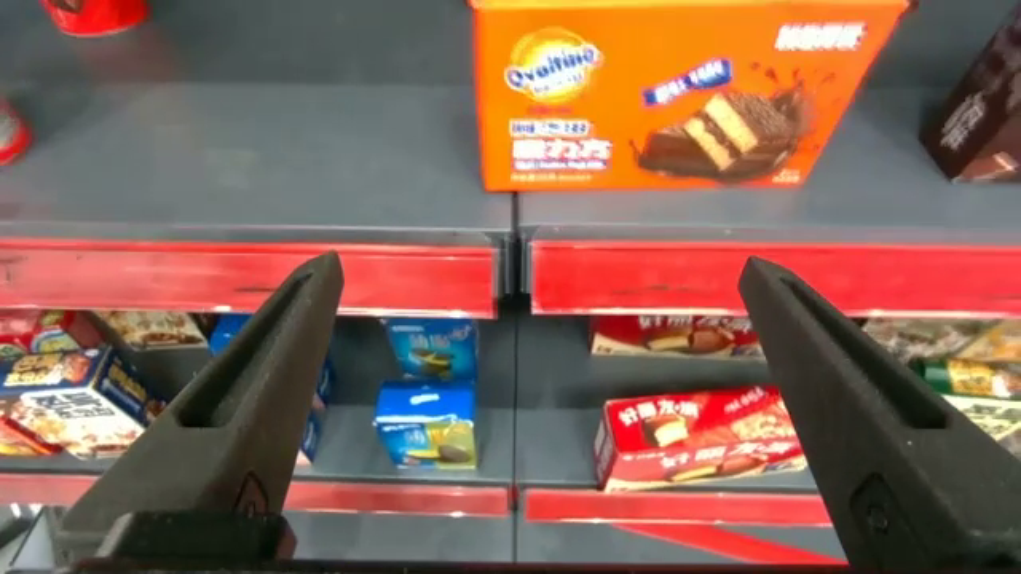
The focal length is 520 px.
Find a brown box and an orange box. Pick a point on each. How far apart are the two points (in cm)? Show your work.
Brown box: pixel (973, 134), depth ≈ 26.2 cm
Orange box: pixel (650, 94), depth ≈ 23.6 cm
Offset across the image ≈ 17.1 cm
Depth offset = 26.2 − 23.6 = 2.6 cm
Straight-line distance = √(offset across the image² + depth offset²) = √(17.1² + 2.6²) = 17.3 cm
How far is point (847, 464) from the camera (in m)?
0.085
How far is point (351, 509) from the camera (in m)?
0.583
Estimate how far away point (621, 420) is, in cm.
50.2
